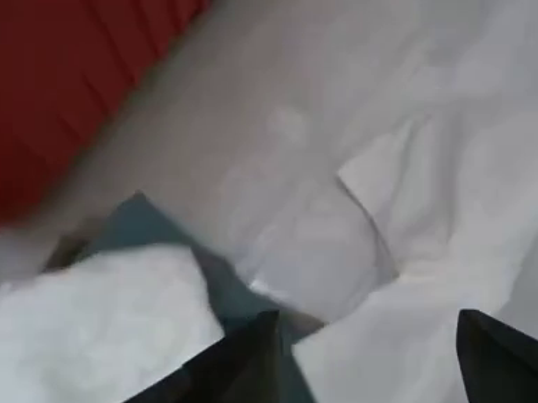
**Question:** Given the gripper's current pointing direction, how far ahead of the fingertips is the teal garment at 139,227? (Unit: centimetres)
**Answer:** 20.8 cm

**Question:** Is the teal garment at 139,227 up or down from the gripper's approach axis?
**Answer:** down

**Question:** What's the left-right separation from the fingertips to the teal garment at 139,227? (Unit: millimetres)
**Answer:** left: 144 mm

